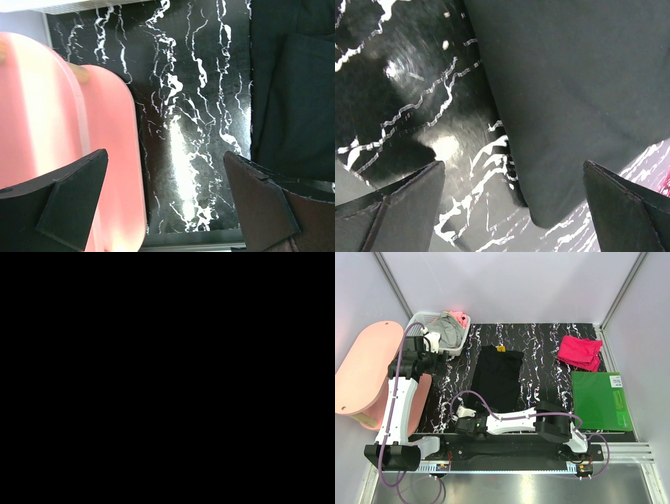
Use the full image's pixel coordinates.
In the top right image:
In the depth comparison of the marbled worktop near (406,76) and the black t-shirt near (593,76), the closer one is the marbled worktop.
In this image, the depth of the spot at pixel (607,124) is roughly 24.7 cm.
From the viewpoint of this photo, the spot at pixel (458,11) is 13.4 cm away.
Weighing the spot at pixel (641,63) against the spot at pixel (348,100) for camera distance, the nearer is the spot at pixel (348,100).
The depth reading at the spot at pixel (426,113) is 14.3 cm.
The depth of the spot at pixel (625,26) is 21.2 cm.
